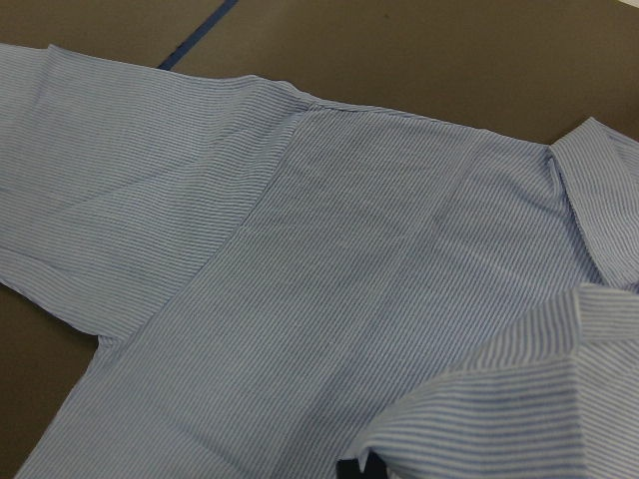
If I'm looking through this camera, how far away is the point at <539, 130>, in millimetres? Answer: I'd estimate 335mm.
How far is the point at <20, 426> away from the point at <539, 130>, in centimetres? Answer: Best guess: 39.6cm.
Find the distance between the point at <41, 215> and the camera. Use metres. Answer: 0.330m or so.
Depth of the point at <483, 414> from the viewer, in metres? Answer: I'd say 0.168m.
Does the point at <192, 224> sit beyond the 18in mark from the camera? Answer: no
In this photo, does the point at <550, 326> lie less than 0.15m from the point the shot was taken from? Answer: no
